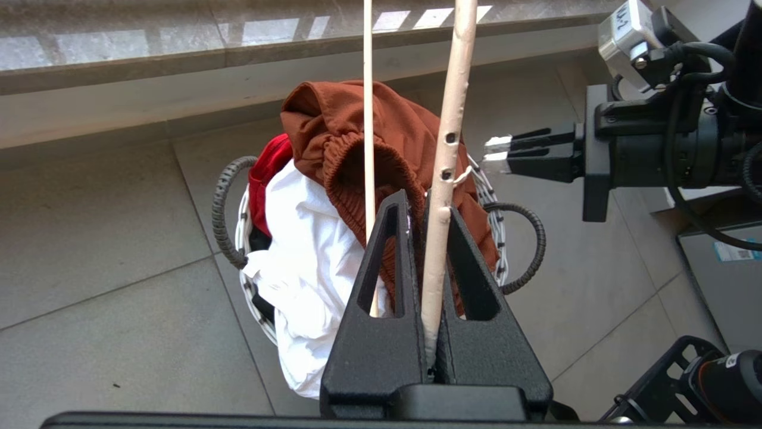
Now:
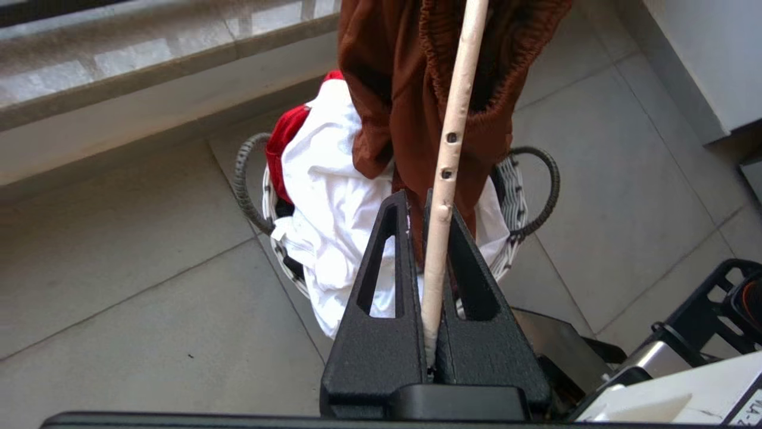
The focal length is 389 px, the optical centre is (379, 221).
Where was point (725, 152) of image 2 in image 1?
[668, 221]
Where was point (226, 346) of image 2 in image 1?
[161, 376]
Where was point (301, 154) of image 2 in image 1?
[289, 186]
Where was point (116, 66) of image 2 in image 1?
[83, 53]
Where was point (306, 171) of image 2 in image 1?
[294, 207]
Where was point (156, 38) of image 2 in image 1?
[136, 29]
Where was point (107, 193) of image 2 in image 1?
[43, 188]
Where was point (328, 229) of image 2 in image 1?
[310, 272]
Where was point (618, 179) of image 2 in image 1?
[577, 236]
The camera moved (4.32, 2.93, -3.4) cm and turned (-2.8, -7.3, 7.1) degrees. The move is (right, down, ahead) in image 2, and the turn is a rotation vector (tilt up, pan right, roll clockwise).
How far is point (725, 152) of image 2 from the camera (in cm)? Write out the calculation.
In image 1: (668, 221)
Lens distortion: too large to triangulate
Depth ≈ 127.0 cm
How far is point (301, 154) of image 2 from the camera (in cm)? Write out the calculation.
In image 1: (289, 186)
Lens distortion: small
Without the rotation = (289, 186) rotated by (2.8, 7.3, -7.1) degrees = (335, 176)
Disparity in x = 335 - 301 = 34 px
Pixels from centre = 335 - 379 = -44 px
Depth = (focal length × move right - pixels from centre × move ahead) / disparity = (389 × 4.32 - (-44) × (-3.4)) / 34 = (1680.48 - 149.6) / 34 = 1530.88 / 34 = 45.0 cm
